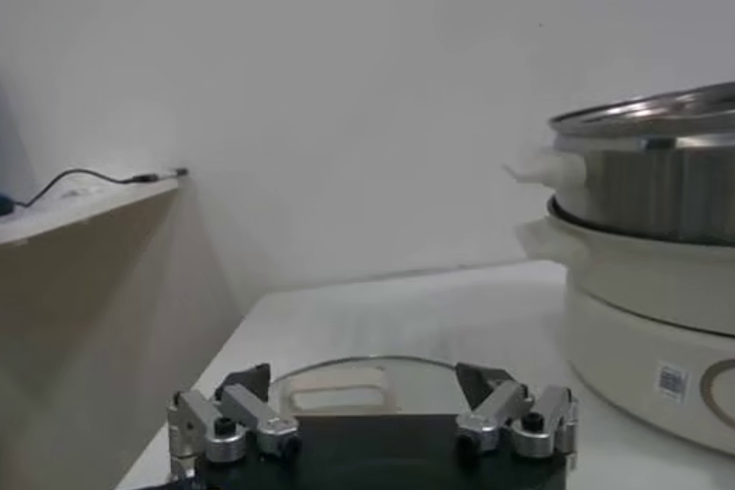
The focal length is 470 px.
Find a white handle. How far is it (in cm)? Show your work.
Location: (553, 168)
Endpoints: (519, 162), (585, 176)
Span in pixels = √((585 − 519)² + (176 − 162)²) = 67 px
Actual span ≈ 4.8 cm
Depth = focal length × actual span / span in pixels = 470 × 4.8 / 67 = 33.7 cm
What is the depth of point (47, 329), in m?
0.849
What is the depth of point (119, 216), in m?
0.764
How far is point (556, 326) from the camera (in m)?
0.496
